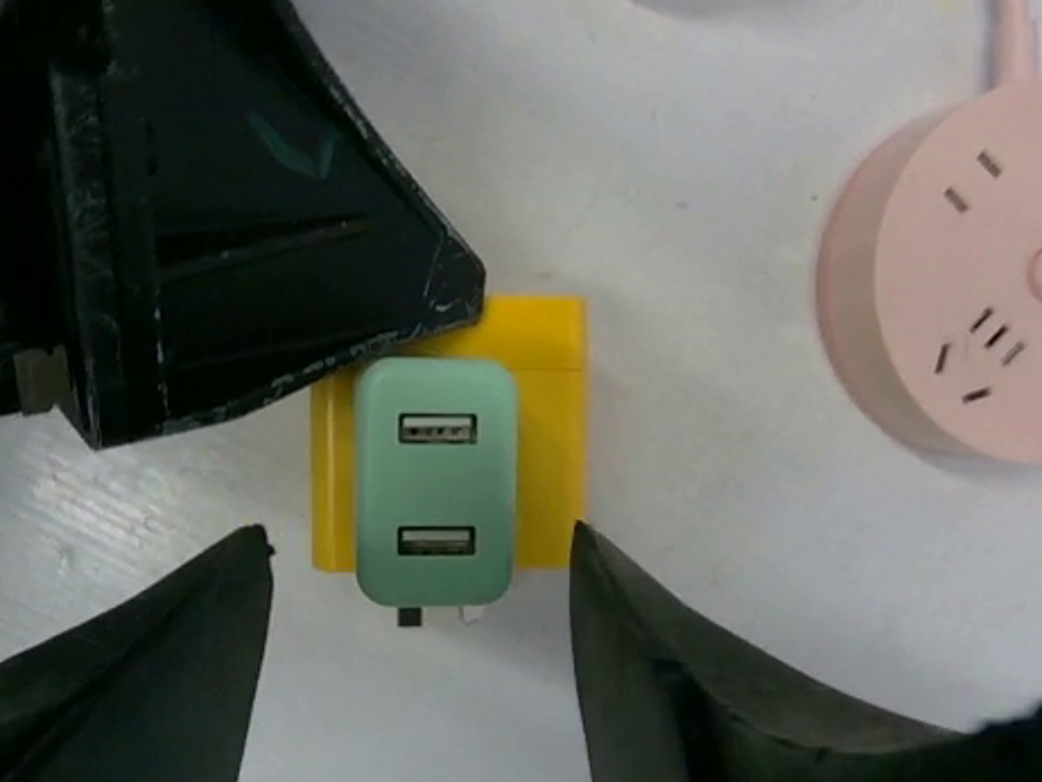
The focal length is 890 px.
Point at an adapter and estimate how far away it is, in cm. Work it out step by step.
Position in the image: (437, 421)
Opposite edges: (436, 360), (436, 604)
Size in pixels = 604 - 360 = 244 px
True size ≈ 3.9 cm
Distance = focal length * true size / size in pixels = 890 * 3.9 / 244 = 14.2 cm
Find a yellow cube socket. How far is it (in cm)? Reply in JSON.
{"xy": [532, 333], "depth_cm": 18.2}
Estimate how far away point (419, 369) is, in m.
0.141
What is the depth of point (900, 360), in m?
0.225
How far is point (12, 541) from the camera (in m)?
0.237
